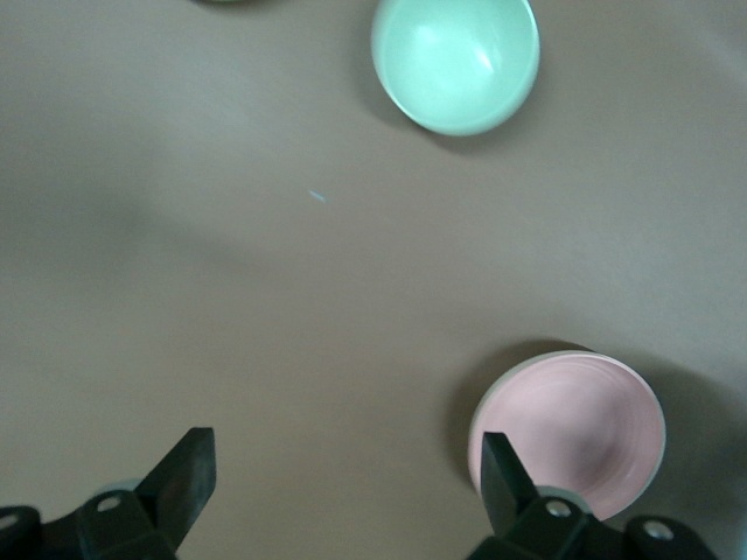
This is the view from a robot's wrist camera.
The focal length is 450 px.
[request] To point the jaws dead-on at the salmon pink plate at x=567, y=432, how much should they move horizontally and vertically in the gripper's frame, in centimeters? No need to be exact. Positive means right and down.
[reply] (20, 11)
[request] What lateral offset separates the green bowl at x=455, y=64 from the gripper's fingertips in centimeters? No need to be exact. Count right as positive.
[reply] 8
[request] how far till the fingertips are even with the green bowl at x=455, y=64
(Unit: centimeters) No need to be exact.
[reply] 27
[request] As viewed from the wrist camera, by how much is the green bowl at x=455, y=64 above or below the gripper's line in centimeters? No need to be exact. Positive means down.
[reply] -24
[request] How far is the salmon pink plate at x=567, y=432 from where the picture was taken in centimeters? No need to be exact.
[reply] 46
